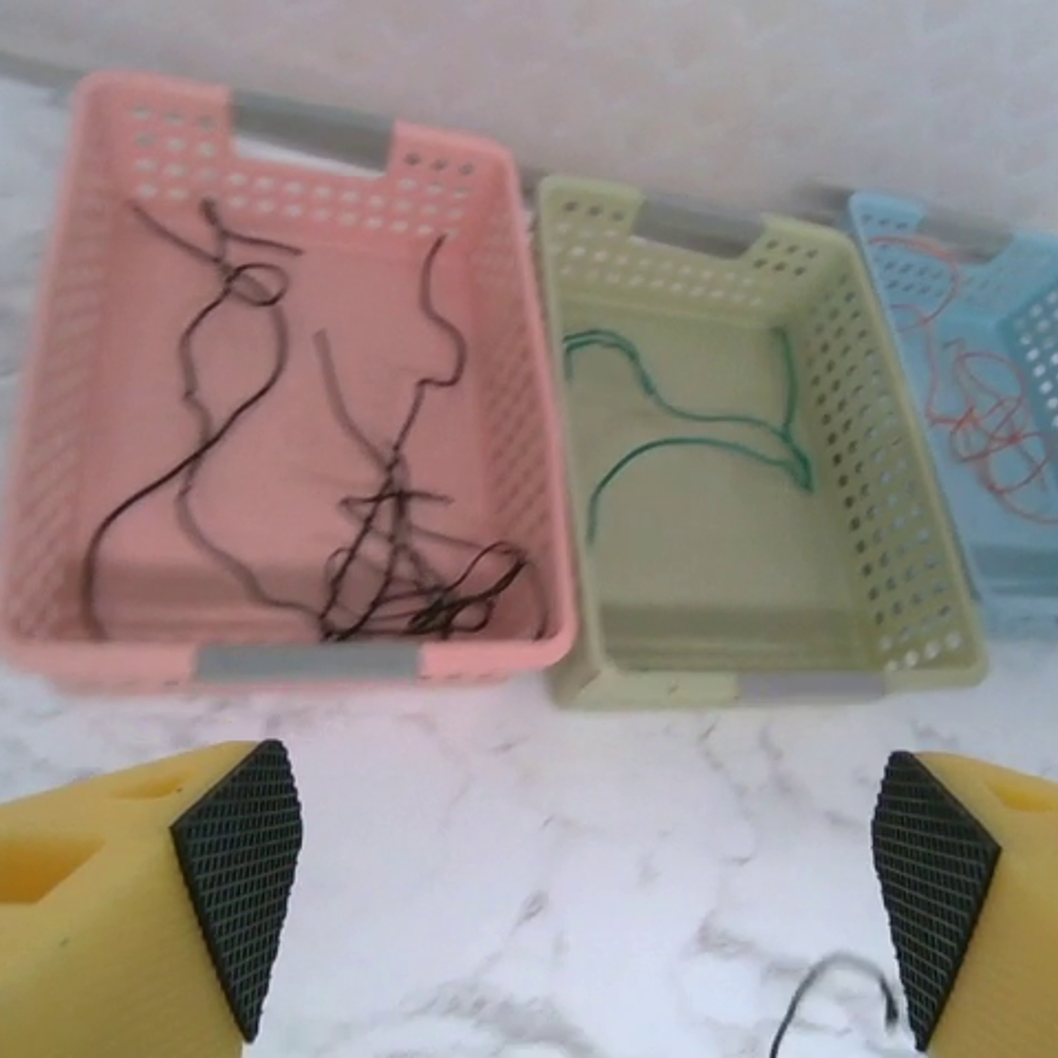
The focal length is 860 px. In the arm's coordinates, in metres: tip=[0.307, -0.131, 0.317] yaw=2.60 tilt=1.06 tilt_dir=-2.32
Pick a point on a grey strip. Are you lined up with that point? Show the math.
Grey strip: pixel (234, 662)
Where the gripper would land if lowered straight down: (326, 947)
Offset right in the picture ~ -0.053 m
Offset up in the picture ~ 0.085 m
Picture right, in the arm's axes = (cos(yaw), sin(yaw)) = (cos(2.60), sin(2.60)) = (-0.857, 0.516)
Picture up, in the arm's axes = (-sin(yaw), cos(yaw)) = (-0.516, -0.857)
Move = offset right * picture right + offset up * picture up = -0.053 * (-0.857, 0.516) + 0.085 * (-0.516, -0.857) = (0.002, -0.100) m
New position = tip + move = (0.307, -0.131) + (0.002, -0.100) = (0.309, -0.231) m
Distance to move = sqrt(0.002**2 + (-0.100)**2) = 0.100 m
Lined up (within 0.02 m)? 0.100 >= 0.02, so no
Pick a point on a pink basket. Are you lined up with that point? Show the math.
Pink basket: pixel (106, 424)
Where the gripper would land if lowered straight down: (326, 947)
Offset right in the picture ~ -0.137 m
Offset up in the picture ~ 0.216 m
Picture right, in the arm's axes = (cos(yaw), sin(yaw)) = (cos(2.60), sin(2.60)) = (-0.857, 0.516)
Picture up, in the arm's axes = (-sin(yaw), cos(yaw)) = (-0.516, -0.857)
Move = offset right * picture right + offset up * picture up = -0.137 * (-0.857, 0.516) + 0.216 * (-0.516, -0.857) = (0.006, -0.256) m
New position = tip + move = (0.307, -0.131) + (0.006, -0.256) = (0.313, -0.387) m
Distance to move = sqrt(0.006**2 + (-0.256)**2) = 0.256 m
Lined up (within 0.02 m)? 0.256 >= 0.02, so no
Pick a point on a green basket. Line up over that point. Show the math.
Green basket: pixel (732, 583)
Where the gripper would land if lowered straight down: (326, 947)
Offset right in the picture ~ 0.194 m
Offset up in the picture ~ 0.195 m
Picture right, in the arm's axes = (cos(yaw), sin(yaw)) = (cos(2.60), sin(2.60)) = (-0.857, 0.516)
Picture up, in the arm's axes = (-sin(yaw), cos(yaw)) = (-0.516, -0.857)
Move = offset right * picture right + offset up * picture up = 0.194 * (-0.857, 0.516) + 0.195 * (-0.516, -0.857) = (-0.267, -0.067) m
New position = tip + move = (0.307, -0.131) + (-0.267, -0.067) = (0.040, -0.198) m
Distance to move = sqrt((-0.267)**2 + (-0.067)**2) = 0.275 m
Lined up already (within 0.02 m)? 0.275 >= 0.02, so no
